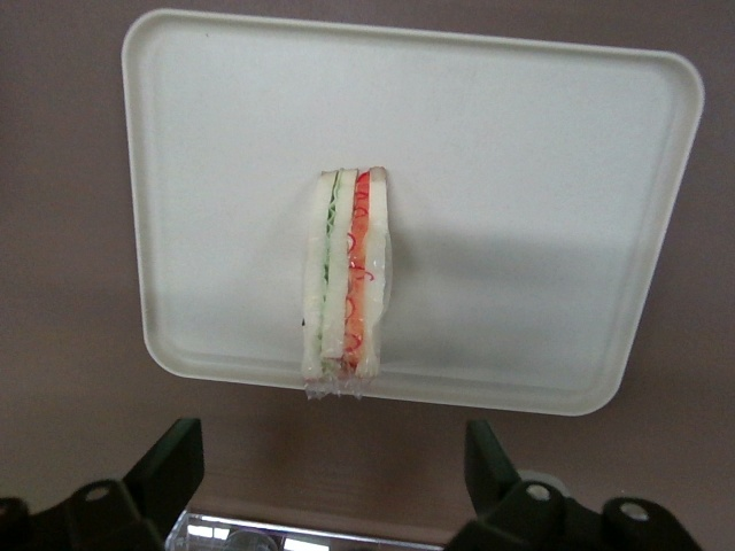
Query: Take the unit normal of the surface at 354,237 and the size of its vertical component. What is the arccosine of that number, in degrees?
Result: 32°
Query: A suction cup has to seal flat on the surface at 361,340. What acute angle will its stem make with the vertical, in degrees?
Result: 11°
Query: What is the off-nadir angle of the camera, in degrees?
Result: 18°
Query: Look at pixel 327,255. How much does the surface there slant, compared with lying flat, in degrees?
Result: 28°
